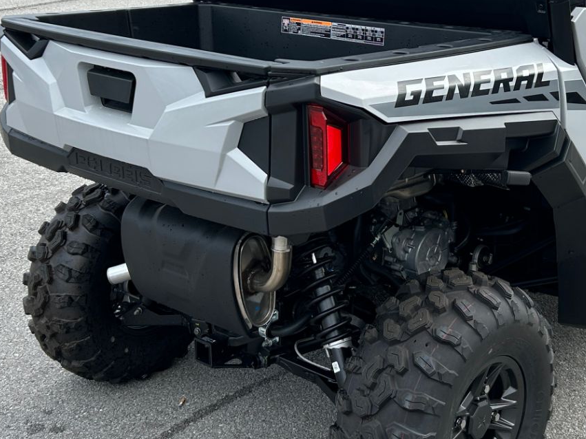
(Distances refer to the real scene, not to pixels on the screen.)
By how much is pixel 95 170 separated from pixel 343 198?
851 millimetres

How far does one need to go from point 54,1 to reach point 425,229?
30.2 ft

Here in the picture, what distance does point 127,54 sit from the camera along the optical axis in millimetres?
2699

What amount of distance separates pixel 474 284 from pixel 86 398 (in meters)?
1.59

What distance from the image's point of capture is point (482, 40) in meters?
2.77

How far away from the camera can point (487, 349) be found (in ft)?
8.66

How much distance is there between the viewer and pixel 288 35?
363 cm

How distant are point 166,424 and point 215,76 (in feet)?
4.69

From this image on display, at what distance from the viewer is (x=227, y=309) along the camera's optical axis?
269 centimetres

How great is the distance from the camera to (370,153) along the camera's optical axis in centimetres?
242

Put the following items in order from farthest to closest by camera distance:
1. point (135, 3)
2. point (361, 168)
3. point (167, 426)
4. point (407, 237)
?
1. point (135, 3)
2. point (167, 426)
3. point (407, 237)
4. point (361, 168)

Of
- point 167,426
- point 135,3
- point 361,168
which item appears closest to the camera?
point 361,168

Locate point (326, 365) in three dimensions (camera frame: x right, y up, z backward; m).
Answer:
(0.12, -0.49, -3.39)

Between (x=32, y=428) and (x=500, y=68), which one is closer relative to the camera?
(x=500, y=68)

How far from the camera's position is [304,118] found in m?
2.38

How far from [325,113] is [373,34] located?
106 centimetres

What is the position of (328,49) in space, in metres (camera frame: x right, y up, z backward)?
(0.13, 0.60, -3.50)

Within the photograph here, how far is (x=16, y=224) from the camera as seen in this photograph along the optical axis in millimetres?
5181

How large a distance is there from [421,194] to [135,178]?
82 cm

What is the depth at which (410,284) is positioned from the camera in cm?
276

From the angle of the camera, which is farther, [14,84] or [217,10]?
[217,10]

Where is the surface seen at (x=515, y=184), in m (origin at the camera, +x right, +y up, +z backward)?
(0.63, 0.10, -2.78)

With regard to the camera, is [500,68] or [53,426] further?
[53,426]
